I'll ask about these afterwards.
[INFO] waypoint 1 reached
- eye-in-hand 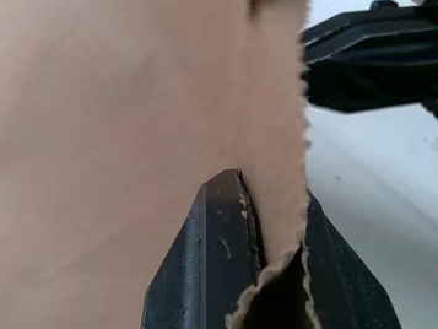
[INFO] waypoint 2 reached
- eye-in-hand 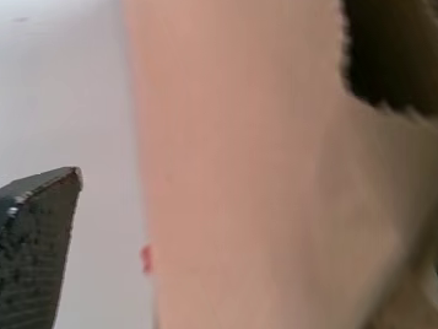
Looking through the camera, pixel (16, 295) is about 6.8 centimetres away.
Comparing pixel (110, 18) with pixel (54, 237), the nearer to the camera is pixel (54, 237).
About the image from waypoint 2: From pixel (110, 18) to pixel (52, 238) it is 17.2 centimetres.
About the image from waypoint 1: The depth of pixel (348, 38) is 14.6 centimetres.
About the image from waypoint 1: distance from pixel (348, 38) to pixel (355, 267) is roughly 9.3 centimetres
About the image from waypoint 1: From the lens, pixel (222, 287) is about 6.4 centimetres away.
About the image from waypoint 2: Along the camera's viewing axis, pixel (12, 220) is 6.9 centimetres out.
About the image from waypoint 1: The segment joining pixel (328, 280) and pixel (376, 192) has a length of 25.9 centimetres.
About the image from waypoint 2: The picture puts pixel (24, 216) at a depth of 7.3 centimetres.
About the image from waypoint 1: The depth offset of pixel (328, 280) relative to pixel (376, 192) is -24.4 centimetres.
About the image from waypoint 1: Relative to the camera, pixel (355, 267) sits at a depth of 7.1 centimetres.
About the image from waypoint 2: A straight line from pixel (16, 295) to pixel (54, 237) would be 1.7 centimetres long.
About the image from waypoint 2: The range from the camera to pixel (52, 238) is 8.3 centimetres.
